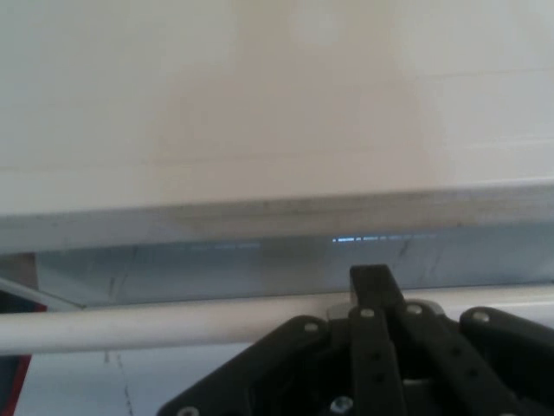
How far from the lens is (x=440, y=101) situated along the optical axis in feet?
0.79

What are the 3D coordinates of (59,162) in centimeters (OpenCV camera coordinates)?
(-9.8, -2.0, 23.6)

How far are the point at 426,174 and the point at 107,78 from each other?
156 millimetres

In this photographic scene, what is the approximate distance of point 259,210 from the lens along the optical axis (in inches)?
9.17

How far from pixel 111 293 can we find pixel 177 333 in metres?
0.24

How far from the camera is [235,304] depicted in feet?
0.76

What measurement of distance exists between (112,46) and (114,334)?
0.458ft

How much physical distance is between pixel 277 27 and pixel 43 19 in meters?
0.12

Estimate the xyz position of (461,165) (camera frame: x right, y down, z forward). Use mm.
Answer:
(80, -18, 228)

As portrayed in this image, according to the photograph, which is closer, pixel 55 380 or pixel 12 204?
pixel 12 204

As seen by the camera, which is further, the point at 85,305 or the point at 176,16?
the point at 85,305

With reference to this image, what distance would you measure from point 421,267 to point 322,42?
0.32 metres

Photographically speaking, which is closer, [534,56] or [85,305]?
[534,56]

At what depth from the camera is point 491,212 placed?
0.806ft

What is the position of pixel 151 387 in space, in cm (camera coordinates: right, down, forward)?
(-11.7, 16.7, 48.7)

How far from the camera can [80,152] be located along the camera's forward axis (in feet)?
0.78

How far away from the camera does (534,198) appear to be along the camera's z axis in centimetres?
23.4

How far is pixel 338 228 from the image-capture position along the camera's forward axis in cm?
25.3

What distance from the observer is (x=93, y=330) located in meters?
0.22

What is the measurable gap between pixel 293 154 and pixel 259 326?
0.08 meters

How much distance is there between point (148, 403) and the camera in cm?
48.3
